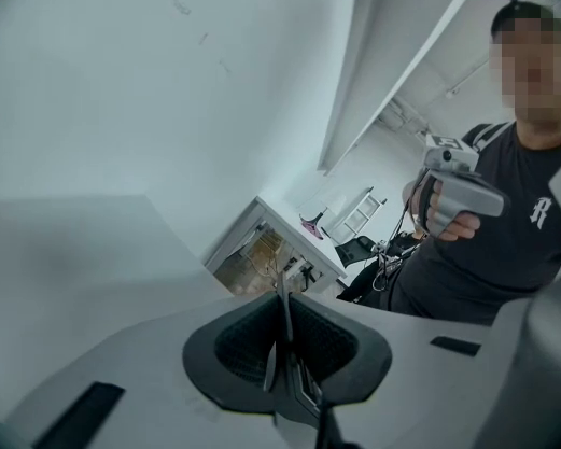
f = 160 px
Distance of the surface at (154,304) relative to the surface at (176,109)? The distance is about 219mm.
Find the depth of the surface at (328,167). Close to 2049mm.
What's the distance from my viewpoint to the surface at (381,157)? The depth is 2483mm.
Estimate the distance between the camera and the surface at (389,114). Approximately 2030mm.
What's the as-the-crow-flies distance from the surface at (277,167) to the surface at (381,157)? roughly 2736mm
